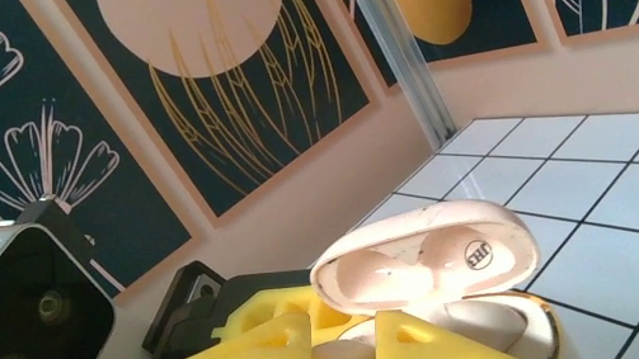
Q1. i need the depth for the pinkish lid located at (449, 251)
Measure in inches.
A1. 4.3 in

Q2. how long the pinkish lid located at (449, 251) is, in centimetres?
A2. 5.1 cm

